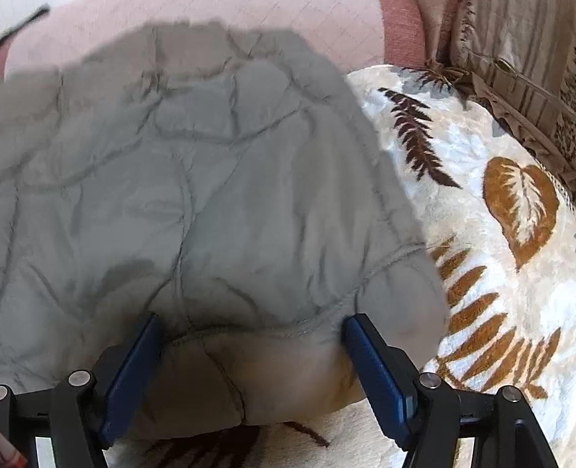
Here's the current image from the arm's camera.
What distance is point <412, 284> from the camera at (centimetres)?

It's 12.9 centimetres away.

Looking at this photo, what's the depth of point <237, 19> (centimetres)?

It's about 33.5 centimetres away.

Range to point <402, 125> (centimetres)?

That's 29.1 centimetres.

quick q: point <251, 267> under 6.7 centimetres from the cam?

No.

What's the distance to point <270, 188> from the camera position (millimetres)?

I'd say 150 millimetres.

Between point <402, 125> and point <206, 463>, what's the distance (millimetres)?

Close to 334 millimetres.

